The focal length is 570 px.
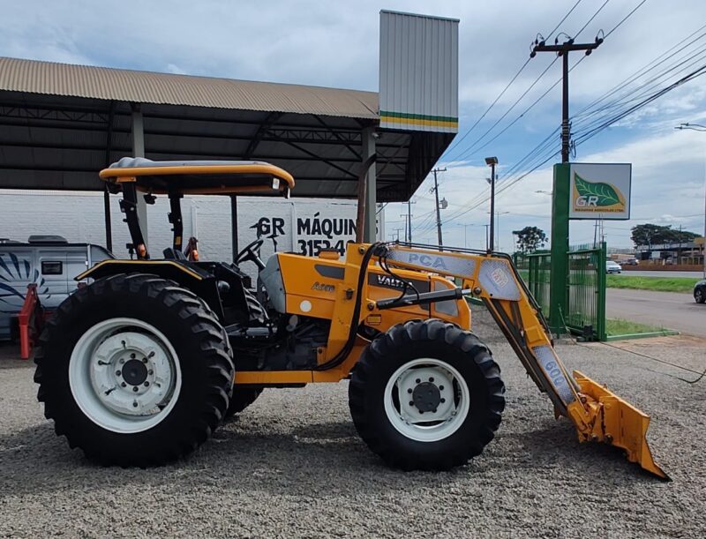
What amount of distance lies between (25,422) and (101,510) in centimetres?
264

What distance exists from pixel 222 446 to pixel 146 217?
29.4 ft

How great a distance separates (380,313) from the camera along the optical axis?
461cm

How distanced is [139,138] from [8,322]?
14.6 feet

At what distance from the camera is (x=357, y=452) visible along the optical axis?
4.37 meters

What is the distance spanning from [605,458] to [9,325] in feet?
32.2

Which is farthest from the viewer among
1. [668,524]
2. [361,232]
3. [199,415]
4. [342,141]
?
[342,141]

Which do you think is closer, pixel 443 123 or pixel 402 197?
pixel 443 123

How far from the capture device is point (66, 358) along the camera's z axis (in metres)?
4.11

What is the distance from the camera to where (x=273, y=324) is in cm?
486

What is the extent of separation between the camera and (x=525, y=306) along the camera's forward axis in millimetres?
4398

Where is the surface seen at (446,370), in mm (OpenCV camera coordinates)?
(669, 716, 4062)

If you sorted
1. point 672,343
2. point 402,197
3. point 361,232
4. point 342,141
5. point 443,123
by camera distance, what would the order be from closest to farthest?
1. point 361,232
2. point 672,343
3. point 443,123
4. point 342,141
5. point 402,197

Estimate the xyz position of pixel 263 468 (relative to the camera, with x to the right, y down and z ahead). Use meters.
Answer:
(-0.63, 1.40, 4.02)

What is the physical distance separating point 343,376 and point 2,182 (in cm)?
1685

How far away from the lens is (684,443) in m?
4.54

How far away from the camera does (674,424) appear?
5.05 metres

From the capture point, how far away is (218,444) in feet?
15.2

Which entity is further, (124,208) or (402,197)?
(402,197)

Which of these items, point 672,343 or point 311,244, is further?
point 311,244

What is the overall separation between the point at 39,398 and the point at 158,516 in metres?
1.49

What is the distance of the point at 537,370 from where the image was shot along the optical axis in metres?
4.35

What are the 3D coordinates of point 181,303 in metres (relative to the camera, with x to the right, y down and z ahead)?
(-1.22, 0.24, 4.04)
